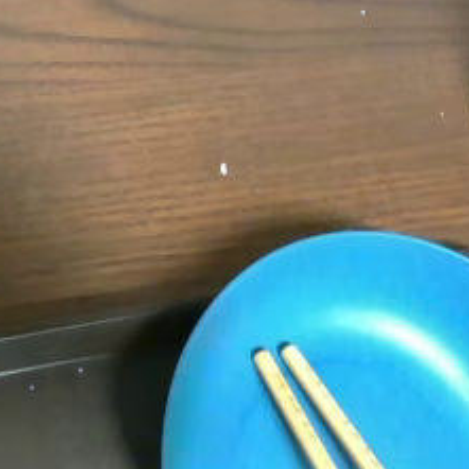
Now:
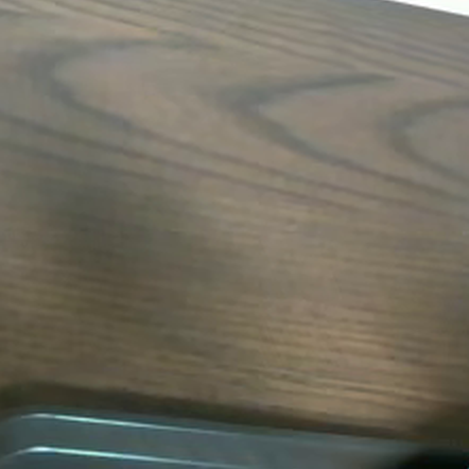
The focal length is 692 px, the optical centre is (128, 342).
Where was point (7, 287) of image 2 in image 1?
out of view
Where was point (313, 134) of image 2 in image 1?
[12, 14]
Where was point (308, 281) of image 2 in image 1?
[37, 167]
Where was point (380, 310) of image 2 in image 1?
[119, 178]
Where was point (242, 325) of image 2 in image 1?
out of view
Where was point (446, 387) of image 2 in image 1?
[201, 236]
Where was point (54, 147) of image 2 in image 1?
out of view
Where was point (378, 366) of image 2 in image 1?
[128, 234]
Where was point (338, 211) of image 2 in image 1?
[55, 88]
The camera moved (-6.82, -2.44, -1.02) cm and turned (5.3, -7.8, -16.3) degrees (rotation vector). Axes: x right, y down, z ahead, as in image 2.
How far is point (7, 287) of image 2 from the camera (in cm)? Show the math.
In image 1: out of view, so can't triangulate
Depth ≈ 31.4 cm
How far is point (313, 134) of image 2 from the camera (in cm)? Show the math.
In image 1: (12, 14)
Lens distortion: small
Without the rotation = (12, 14) rotated by (-5.3, 7.8, 16.3) degrees = (192, 85)
Disparity in x = 192 − 313 = -121 px
Pixels from centre = 192 − 128 = 64 px
Depth = (focal length × move right − pixels from centre × move ahead) / disparity = (692 × (-6.82) − 64 × (-1.02)) / (-121) = (-4719.44 − (-65.28)) / (-121) = -4654.16 / (-121) = 38.5 cm
